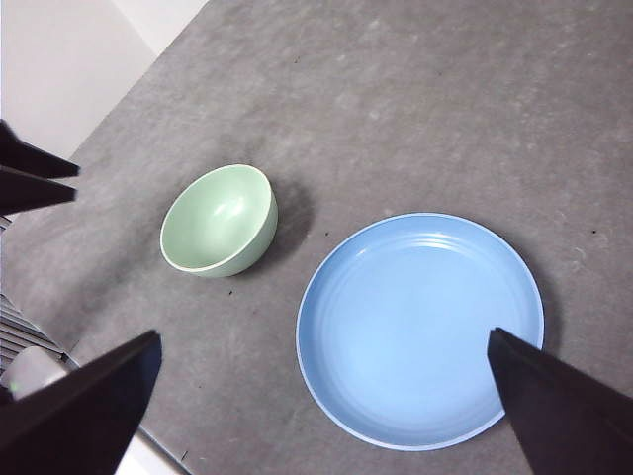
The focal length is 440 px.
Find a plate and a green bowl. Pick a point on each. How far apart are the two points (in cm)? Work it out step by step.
Plate: pixel (401, 309), depth ≈ 38.8 cm
Green bowl: pixel (219, 228), depth ≈ 53.9 cm
Gap in the image plane ≈ 20.7 cm
Depth gap = 53.9 - 38.8 = 15.1 cm
Total distance = sqrt(gap in the image plane^2 + depth gap^2) = sqrt(20.7^2 + 15.1^2) = 25.6 cm
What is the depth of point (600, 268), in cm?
34.8
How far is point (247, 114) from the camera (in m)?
0.637
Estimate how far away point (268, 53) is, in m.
0.699
